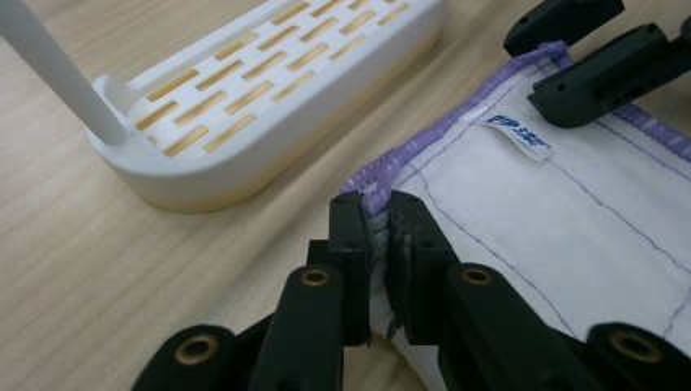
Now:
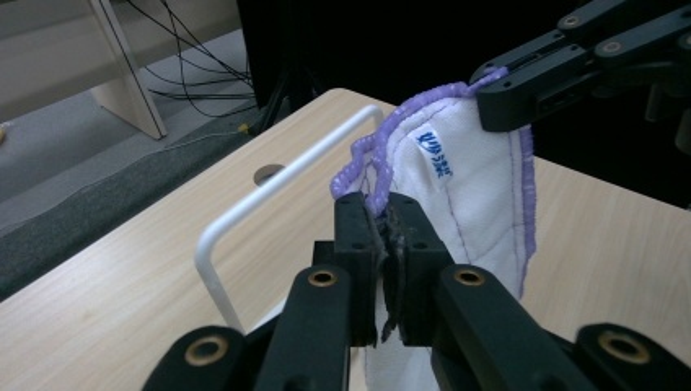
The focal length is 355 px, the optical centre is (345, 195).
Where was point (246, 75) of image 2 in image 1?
out of view
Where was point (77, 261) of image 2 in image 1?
out of view
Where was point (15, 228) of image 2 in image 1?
out of view
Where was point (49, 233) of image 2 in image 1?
out of view
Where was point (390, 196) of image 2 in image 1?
on the gripper
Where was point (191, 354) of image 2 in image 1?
on the gripper
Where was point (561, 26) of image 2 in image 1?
moved
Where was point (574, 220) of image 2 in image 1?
out of view
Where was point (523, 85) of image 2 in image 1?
moved
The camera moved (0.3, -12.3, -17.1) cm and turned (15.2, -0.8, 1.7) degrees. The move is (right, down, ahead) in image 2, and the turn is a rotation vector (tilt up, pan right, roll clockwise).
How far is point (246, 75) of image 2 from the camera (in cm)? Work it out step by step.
Same point in image 1: out of view, so can't triangulate
Depth ≈ 197.1 cm
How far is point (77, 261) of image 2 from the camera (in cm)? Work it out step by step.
Same point in image 1: out of view, so can't triangulate
Depth ≈ 38.5 cm
